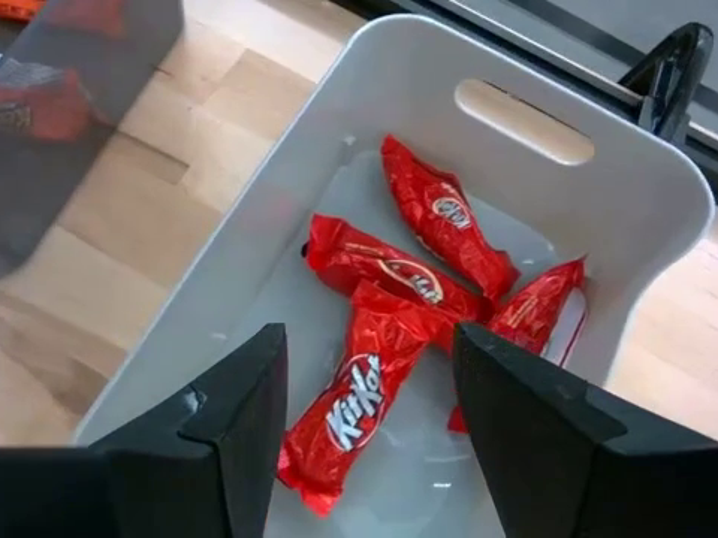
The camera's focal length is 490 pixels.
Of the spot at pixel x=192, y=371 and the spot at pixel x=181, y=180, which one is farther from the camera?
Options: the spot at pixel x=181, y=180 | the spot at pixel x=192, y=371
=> the spot at pixel x=181, y=180
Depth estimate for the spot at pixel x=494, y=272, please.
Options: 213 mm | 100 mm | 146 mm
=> 213 mm
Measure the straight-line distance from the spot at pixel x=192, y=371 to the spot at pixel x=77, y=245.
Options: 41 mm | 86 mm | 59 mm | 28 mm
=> 86 mm
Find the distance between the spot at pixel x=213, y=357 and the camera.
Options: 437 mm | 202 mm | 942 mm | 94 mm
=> 202 mm
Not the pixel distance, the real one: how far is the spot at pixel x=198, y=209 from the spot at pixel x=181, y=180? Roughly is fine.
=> 18 mm
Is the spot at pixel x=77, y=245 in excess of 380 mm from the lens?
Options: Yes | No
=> No
